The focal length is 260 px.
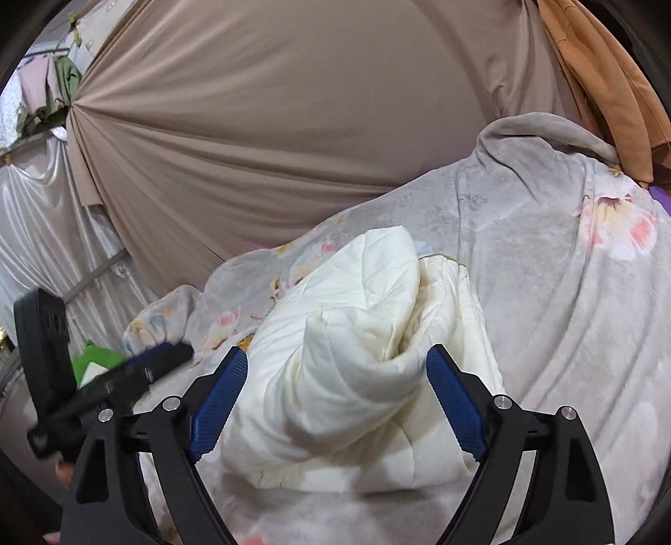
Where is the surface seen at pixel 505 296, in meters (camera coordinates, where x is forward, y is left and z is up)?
(0.273, -0.210, -0.017)

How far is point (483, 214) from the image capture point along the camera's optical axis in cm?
40.4

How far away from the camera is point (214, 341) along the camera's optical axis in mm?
633

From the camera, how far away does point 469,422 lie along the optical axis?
0.066 meters

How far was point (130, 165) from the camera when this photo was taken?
0.634 m

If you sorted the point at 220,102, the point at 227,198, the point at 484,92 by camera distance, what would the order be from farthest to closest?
the point at 227,198 > the point at 220,102 > the point at 484,92

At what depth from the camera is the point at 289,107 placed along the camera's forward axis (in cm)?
51.9

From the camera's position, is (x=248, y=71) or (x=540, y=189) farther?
(x=248, y=71)

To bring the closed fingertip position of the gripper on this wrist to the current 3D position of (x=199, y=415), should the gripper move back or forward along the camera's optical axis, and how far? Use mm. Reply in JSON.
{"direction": "back", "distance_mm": 66}

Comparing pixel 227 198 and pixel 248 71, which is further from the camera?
pixel 227 198

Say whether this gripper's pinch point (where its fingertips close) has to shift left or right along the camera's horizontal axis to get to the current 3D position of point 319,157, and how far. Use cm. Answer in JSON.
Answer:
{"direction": "left", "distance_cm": 4.7}

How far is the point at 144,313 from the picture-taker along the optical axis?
2.564ft

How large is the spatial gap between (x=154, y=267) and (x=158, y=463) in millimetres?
1128

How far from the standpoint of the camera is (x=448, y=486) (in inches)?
5.79

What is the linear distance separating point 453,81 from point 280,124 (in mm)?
455

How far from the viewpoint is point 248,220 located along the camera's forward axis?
78.0cm

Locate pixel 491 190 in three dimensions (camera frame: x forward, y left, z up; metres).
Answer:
(0.428, -0.309, 0.186)

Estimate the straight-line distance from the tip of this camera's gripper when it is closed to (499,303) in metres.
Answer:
0.245

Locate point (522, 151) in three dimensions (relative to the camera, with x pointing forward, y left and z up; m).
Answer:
(0.388, -0.391, 0.277)

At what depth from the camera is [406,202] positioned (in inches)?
22.57

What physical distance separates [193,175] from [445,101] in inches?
29.16

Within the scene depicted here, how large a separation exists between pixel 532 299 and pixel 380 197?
0.500 m

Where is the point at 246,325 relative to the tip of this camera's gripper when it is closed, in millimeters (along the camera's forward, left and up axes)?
(480, 224, -68)

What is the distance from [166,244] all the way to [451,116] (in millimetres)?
1054

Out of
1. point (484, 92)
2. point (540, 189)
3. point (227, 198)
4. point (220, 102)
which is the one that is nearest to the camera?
point (540, 189)

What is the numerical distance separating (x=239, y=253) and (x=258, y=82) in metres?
0.588

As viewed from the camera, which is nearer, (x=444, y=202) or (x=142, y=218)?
(x=444, y=202)
